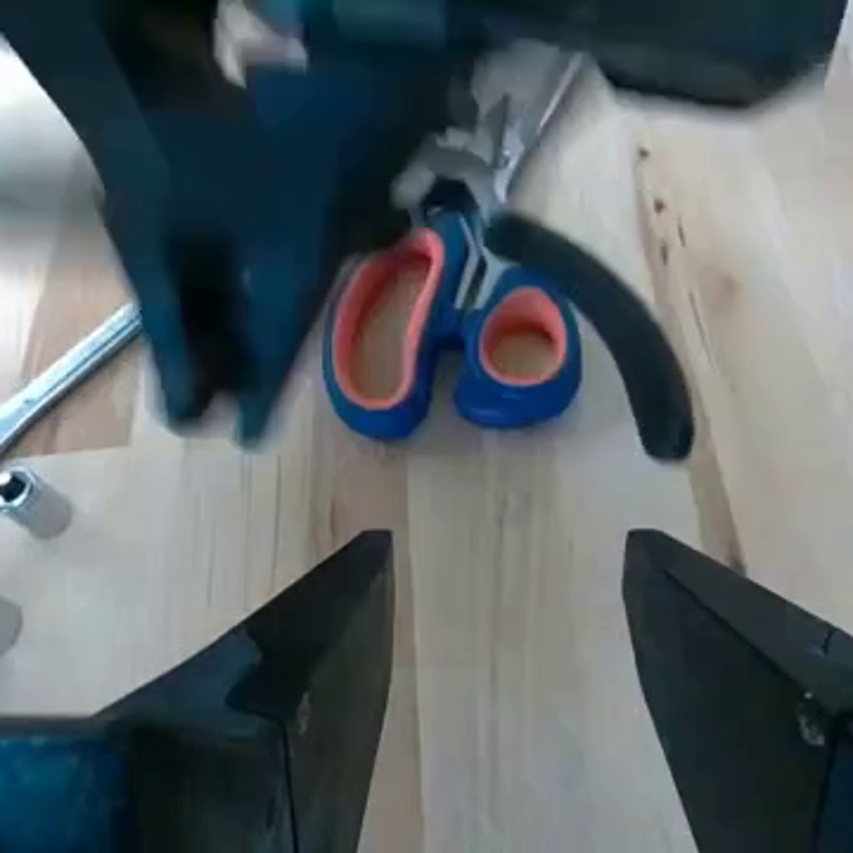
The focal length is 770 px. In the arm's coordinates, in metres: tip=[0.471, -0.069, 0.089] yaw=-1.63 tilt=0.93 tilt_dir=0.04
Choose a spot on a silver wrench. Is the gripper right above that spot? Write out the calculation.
Silver wrench: pixel (31, 406)
Going straight down, the gripper lands at: (544, 713)
Error right in the image ≈ -0.158 m
Error up in the image ≈ 0.097 m
Image right, in the arm's axes = (cos(yaw), sin(yaw)) = (cos(-1.63), sin(-1.63)) = (-0.059, -0.998)
Image up, in the arm's axes = (-sin(yaw), cos(yaw)) = (0.998, -0.059)
Move = error right * image right + error up * image up = -0.158 * (-0.059, -0.998) + 0.097 * (0.998, -0.059) = (0.106, 0.152) m
Goal = tip + move = (0.471, -0.069) + (0.106, 0.152) = (0.577, 0.083) m
Length of the move = sqrt(0.106^2 + 0.152^2) = 0.185 m
Lined up (within 0.02 m)? 0.185 >= 0.02, so no
